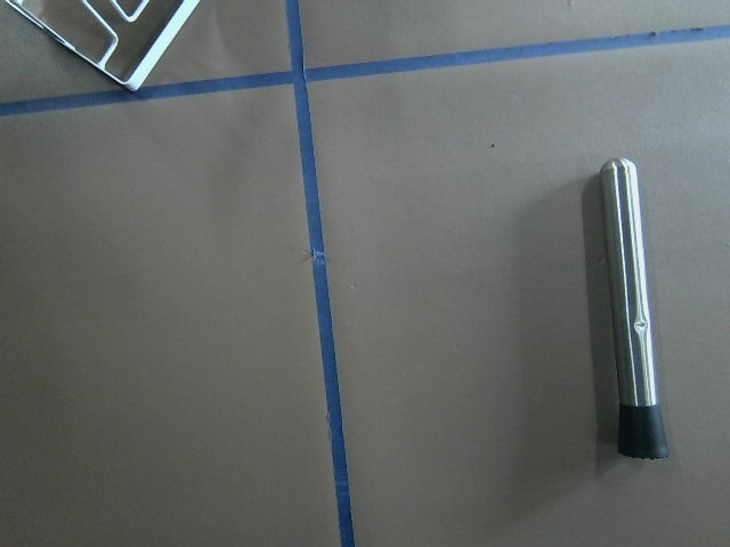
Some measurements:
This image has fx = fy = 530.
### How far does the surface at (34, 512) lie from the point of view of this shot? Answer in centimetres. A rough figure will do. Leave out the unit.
39

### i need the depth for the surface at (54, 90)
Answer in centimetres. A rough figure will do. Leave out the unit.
40

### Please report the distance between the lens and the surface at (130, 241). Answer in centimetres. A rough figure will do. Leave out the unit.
39

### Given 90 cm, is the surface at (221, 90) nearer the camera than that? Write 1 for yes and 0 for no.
1

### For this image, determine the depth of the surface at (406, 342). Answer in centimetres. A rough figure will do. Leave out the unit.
39

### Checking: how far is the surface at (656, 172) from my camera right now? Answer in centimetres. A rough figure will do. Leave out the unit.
39

